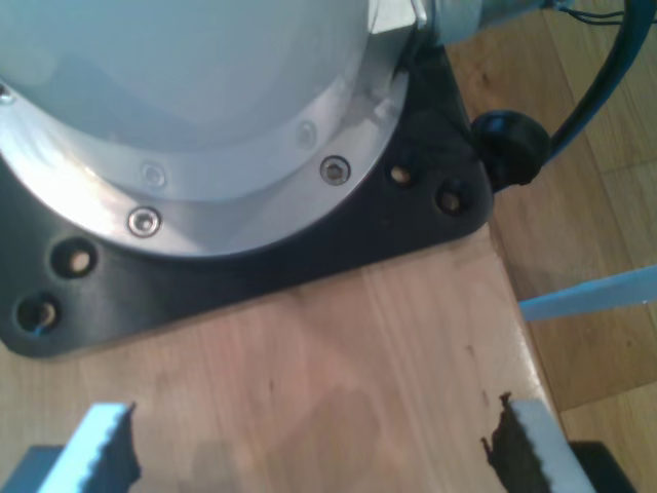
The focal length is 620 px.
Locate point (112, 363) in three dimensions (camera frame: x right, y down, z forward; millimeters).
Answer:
(-62, 32, 180)

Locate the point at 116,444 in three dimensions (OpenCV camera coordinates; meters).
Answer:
(-0.040, 0.036, 0.117)

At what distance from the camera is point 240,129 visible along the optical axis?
10.2 cm

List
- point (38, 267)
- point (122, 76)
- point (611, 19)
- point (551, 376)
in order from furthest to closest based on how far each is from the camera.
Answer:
point (611, 19) → point (551, 376) → point (38, 267) → point (122, 76)

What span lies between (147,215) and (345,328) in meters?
0.066

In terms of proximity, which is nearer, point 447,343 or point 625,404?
point 447,343

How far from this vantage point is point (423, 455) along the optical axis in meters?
0.184

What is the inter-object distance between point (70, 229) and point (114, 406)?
0.065 meters

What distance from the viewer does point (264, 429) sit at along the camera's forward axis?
0.181 m

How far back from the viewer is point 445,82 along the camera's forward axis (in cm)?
19.6

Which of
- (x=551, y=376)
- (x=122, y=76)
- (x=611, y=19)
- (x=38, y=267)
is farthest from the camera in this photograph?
(x=611, y=19)

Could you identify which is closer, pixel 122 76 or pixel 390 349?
pixel 122 76

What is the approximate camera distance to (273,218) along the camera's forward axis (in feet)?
0.542

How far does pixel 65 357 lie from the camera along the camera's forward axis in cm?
17.9

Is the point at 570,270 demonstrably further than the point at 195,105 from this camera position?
Yes

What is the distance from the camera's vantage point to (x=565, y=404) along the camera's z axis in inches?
39.66

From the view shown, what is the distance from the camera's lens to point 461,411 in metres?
0.186

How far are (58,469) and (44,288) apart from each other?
3.31 inches

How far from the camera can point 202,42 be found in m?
0.073

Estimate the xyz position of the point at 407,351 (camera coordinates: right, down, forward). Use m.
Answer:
(0.023, 0.030, 0.188)

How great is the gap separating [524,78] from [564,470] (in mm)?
1131

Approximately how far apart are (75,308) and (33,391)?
0.026m

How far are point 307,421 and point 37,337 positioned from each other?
3.11 inches
